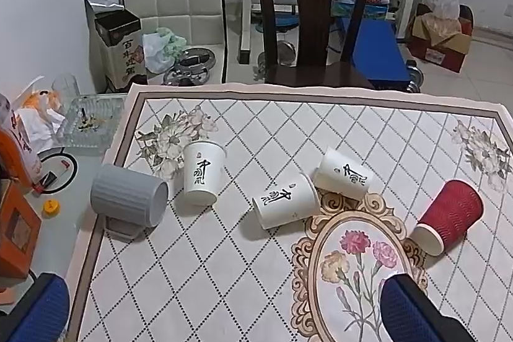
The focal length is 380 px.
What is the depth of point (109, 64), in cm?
119.6
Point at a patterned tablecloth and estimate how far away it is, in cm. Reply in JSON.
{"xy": [220, 333], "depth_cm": 49.2}
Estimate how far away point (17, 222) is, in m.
0.540
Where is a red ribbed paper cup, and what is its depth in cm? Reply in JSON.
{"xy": [450, 217], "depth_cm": 51.0}
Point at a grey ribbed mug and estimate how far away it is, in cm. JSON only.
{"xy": [130, 197], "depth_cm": 55.9}
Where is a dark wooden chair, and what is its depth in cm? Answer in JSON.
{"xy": [316, 5], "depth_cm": 125.5}
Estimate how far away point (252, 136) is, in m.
0.731
